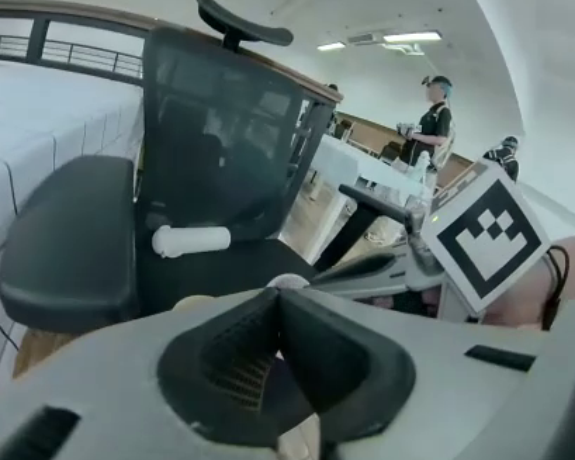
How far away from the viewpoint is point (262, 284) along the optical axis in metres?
0.575

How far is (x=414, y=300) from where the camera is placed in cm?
14.5

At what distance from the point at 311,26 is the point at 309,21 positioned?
0.233m

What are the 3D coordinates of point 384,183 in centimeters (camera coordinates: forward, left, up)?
(116.4, -56.7, 25.4)

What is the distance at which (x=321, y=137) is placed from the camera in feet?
3.316

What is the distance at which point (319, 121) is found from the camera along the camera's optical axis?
0.951 metres

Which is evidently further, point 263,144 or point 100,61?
point 100,61

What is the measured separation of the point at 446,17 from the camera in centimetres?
193.8

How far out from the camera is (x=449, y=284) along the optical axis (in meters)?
0.119

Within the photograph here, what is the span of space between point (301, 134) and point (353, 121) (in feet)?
18.424

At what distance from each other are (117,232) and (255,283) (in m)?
0.469

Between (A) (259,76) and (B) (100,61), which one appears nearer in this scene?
(A) (259,76)

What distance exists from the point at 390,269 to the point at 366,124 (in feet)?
20.379

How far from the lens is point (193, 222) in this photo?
1.845 feet

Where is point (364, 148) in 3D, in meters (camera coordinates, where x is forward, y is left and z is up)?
(5.160, -2.068, 2.084)

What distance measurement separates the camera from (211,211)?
59.0cm

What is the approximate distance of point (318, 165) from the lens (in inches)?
51.38

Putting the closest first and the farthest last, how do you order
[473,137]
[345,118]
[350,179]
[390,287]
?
[390,287] → [350,179] → [473,137] → [345,118]

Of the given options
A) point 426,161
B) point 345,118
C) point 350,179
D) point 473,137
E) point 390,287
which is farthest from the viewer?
point 345,118

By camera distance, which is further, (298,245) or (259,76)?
(298,245)

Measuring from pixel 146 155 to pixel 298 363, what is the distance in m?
0.515

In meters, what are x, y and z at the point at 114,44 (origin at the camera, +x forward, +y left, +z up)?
(3.184, 4.553, 4.590)

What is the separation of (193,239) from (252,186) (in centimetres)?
24.3
